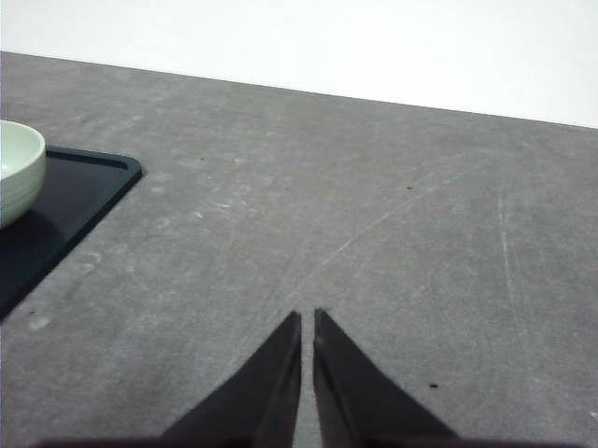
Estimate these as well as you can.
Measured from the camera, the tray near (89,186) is 38.6 centimeters away.
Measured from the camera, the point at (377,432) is 6.8 centimeters away.
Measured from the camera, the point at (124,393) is 22.7 centimeters away.
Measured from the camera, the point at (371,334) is 27.8 centimeters away.
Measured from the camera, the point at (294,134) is 54.7 centimeters away.
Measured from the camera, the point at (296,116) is 60.4 centimeters away.
